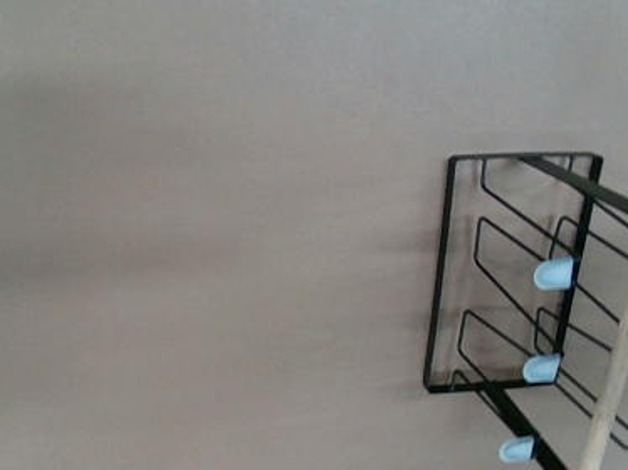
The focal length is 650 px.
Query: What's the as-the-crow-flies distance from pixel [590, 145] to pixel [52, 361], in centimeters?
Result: 49.4 centimeters
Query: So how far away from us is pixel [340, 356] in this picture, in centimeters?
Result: Roughly 59.6 centimeters.
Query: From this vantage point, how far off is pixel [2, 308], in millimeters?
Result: Maybe 519 millimeters.
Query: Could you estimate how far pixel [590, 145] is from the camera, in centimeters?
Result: The camera is 56.9 centimeters from pixel [590, 145].
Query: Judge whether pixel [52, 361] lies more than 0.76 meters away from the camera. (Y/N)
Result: N
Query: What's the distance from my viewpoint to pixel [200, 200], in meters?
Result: It's about 0.522 meters away.
